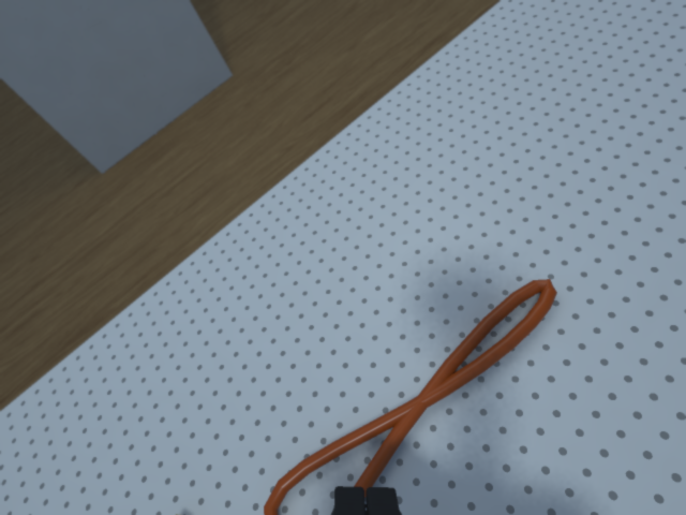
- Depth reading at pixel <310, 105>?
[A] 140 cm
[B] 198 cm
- [A] 140 cm
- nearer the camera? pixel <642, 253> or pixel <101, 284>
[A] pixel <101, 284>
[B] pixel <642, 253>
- [B] pixel <642, 253>
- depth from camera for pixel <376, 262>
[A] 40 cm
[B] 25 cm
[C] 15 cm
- [B] 25 cm
